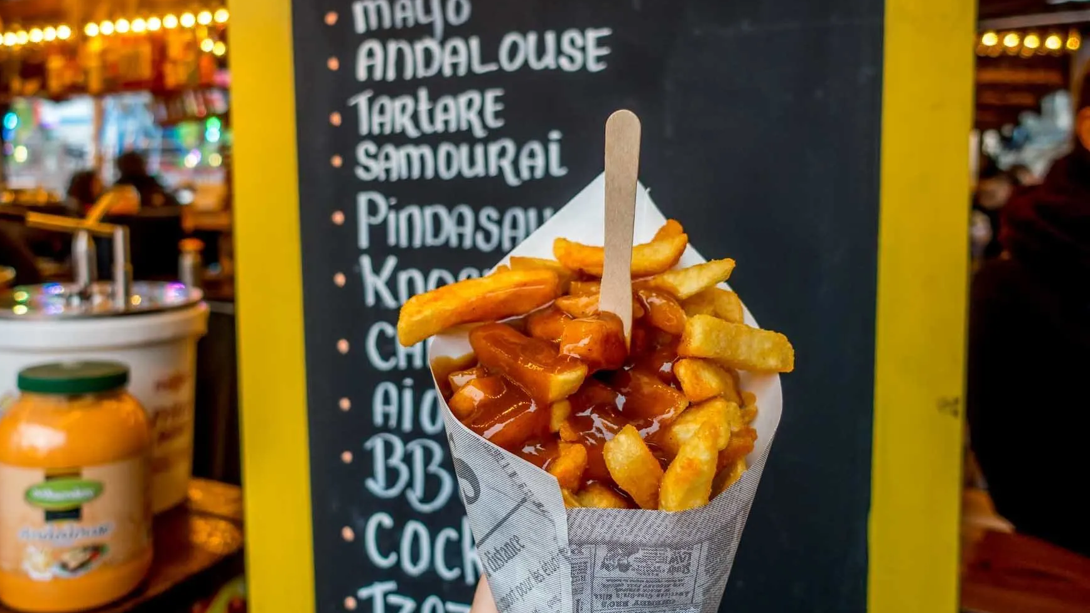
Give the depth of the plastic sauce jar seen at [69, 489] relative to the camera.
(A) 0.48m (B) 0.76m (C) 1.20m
(B) 0.76m
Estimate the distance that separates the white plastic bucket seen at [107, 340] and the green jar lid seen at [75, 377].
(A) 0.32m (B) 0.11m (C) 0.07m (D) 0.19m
(B) 0.11m
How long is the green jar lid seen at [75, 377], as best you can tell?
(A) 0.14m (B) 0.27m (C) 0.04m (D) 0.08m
(D) 0.08m
